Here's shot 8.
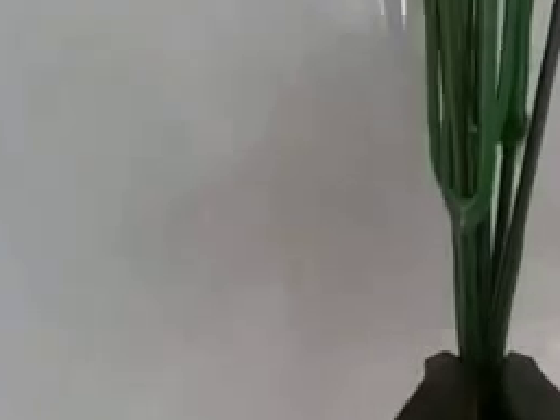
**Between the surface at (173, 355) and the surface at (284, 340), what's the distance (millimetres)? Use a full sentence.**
Measured point to point, the surface at (173, 355) and the surface at (284, 340) are 23 mm apart.

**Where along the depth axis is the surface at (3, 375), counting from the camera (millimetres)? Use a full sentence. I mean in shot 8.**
The range from the camera to the surface at (3, 375) is 154 mm.

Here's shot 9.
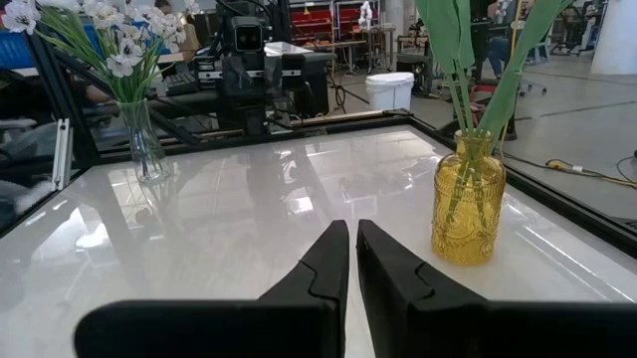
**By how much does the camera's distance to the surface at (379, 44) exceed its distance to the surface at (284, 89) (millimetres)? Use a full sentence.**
Depth-wise, the surface at (379, 44) exceeds the surface at (284, 89) by 4179 mm.

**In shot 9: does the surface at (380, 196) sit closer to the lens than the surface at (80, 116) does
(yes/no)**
Yes

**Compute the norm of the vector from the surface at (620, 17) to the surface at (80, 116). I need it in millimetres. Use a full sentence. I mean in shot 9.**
The actual distance between the surface at (620, 17) and the surface at (80, 116) is close to 5734 mm.

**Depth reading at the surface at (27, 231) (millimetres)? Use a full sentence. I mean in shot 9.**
The surface at (27, 231) lies at roughly 452 mm from the camera.

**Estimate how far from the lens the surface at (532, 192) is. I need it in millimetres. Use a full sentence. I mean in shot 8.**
In camera coordinates, the surface at (532, 192) has a depth of 141 mm.

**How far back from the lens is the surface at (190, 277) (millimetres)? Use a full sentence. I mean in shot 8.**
The distance between the lens and the surface at (190, 277) is 149 mm.

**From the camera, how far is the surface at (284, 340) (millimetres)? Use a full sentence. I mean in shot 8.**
Seen from the camera, the surface at (284, 340) lies at a depth of 149 mm.

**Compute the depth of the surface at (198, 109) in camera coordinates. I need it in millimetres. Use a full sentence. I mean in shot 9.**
The photo places the surface at (198, 109) at a depth of 1045 mm.

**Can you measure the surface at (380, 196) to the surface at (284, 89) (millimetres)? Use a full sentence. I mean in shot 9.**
The real-world distance between the surface at (380, 196) and the surface at (284, 89) is approximately 260 mm.

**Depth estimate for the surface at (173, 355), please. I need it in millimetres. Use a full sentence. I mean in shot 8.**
The surface at (173, 355) lies at roughly 151 mm from the camera.

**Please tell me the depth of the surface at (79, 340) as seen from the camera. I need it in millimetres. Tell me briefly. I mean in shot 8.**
The surface at (79, 340) sits 152 mm from the camera.

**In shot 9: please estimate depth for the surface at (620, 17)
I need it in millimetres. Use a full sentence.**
The distance between the lens and the surface at (620, 17) is 4014 mm.

